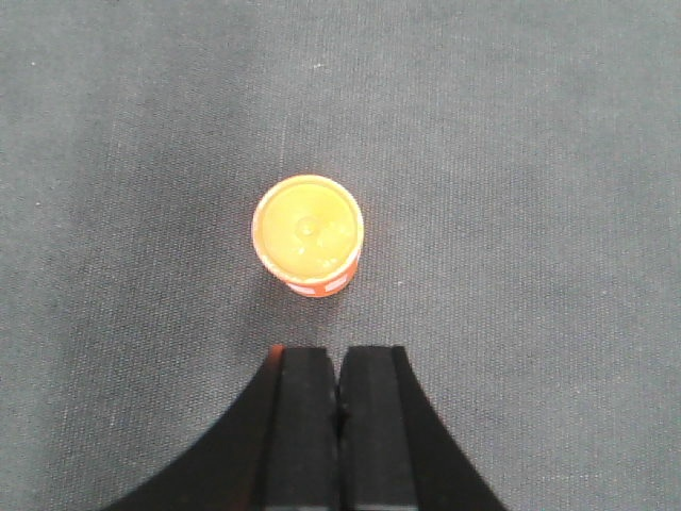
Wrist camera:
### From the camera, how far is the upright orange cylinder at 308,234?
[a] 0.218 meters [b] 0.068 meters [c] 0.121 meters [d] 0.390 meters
[a] 0.218 meters

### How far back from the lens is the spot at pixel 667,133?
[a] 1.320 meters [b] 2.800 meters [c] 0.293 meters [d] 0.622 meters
[c] 0.293 meters

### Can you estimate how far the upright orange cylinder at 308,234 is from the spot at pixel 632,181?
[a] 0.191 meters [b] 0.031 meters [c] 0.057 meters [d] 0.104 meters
[a] 0.191 meters

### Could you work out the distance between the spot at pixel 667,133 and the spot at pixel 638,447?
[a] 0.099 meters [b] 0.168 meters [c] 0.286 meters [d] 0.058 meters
[b] 0.168 meters

